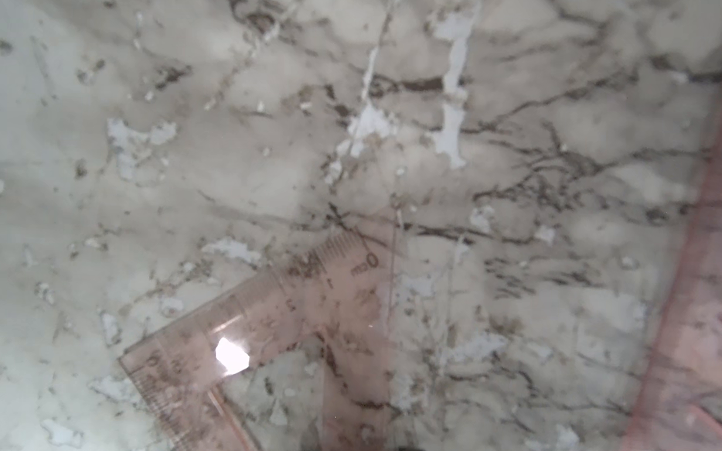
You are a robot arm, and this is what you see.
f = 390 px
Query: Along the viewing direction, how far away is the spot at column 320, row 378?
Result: 9.0 centimetres.
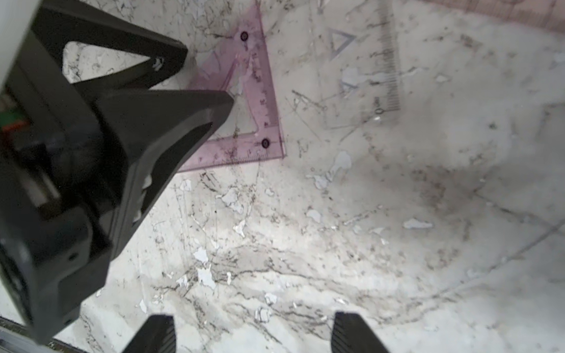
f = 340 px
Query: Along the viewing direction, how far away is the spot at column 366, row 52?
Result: 13.3 centimetres.
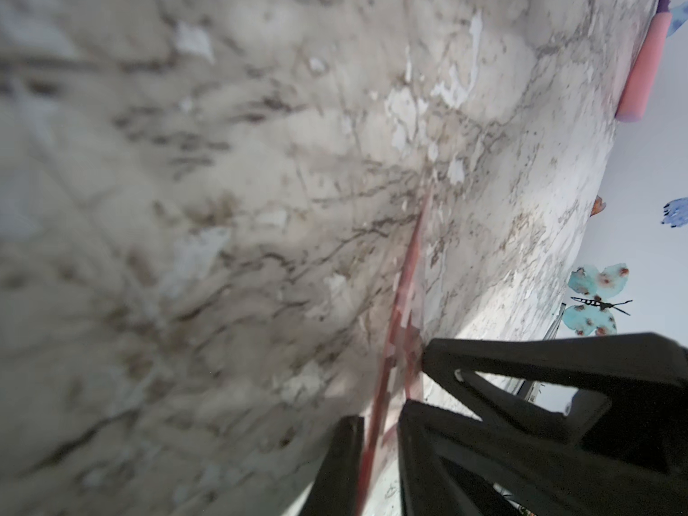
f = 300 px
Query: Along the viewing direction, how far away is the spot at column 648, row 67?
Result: 30.3 centimetres.
